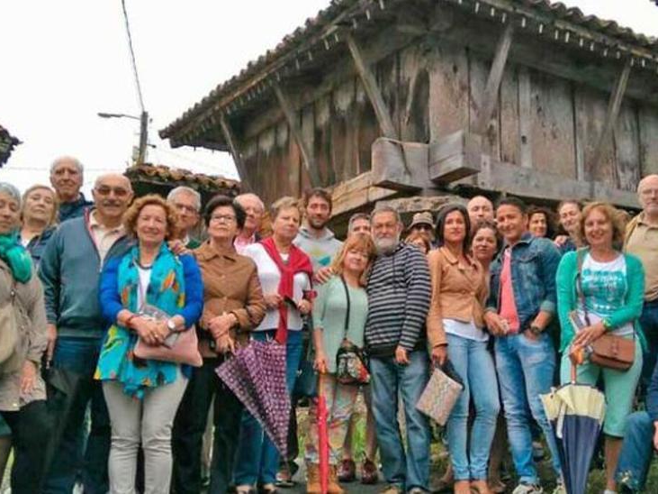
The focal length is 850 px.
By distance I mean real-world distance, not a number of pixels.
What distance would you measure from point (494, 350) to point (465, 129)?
154 inches

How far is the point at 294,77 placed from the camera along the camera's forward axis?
10206mm

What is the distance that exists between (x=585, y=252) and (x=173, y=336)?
2533 millimetres

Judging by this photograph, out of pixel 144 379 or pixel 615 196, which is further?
pixel 615 196

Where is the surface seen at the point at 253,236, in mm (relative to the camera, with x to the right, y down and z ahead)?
(-517, -71, 5831)

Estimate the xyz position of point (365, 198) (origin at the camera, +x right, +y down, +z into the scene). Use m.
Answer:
(0.38, -0.50, 8.92)

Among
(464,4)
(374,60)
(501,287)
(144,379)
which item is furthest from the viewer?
(374,60)

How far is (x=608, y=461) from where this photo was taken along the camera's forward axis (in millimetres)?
4913

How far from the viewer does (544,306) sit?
5.27 meters

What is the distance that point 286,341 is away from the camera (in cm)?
521

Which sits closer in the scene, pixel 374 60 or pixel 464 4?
pixel 464 4

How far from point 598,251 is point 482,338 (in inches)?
34.6

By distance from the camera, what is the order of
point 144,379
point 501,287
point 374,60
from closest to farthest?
point 144,379, point 501,287, point 374,60

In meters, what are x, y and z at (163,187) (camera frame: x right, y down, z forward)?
(-2.14, -0.76, 11.04)

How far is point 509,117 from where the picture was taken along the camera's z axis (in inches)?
368

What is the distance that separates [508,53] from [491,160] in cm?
113

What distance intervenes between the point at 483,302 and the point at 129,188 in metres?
2.30

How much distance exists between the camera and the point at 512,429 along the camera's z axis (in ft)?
16.8

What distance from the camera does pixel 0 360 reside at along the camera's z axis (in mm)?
3804

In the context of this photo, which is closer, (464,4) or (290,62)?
(464,4)

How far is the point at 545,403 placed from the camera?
15.5ft

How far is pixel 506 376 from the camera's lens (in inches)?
207

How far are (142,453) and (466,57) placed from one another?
5.91 metres
